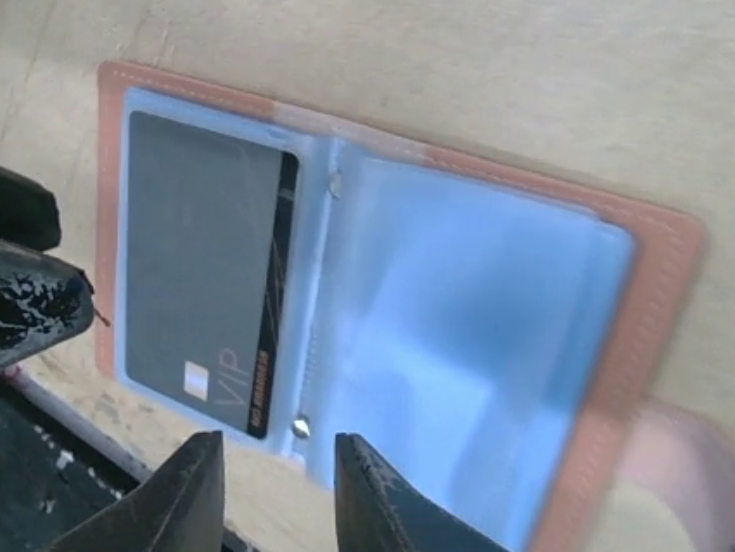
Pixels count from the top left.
Input: Given the spot at (644,9) and the spot at (146,419), return the one closer to the camera. Answer in a sentence.
Output: Of the spot at (644,9) and the spot at (146,419), the camera is closer to the spot at (644,9).
Input: Find the depth of the spot at (633,539). Tell me briefly.
Output: The spot at (633,539) sits 18.0 cm from the camera.
Input: For this image, determine the depth of the spot at (134,173). Answer in a sentence.
Output: From the viewpoint of this photo, the spot at (134,173) is 21.2 cm away.
Input: If you measured from the camera, would the spot at (429,134) or the spot at (320,506) be closer? Answer in a sentence.
Output: From the camera's viewpoint, the closer of the spot at (429,134) and the spot at (320,506) is the spot at (429,134).
Input: please estimate depth for the spot at (370,535)
Answer in a sentence.
Output: From the viewpoint of this photo, the spot at (370,535) is 8.9 cm away.
Input: How far from the spot at (146,419) is the spot at (429,134)? Answer in a sentence.
Output: Measured point to point, the spot at (429,134) and the spot at (146,419) are 14.4 cm apart.
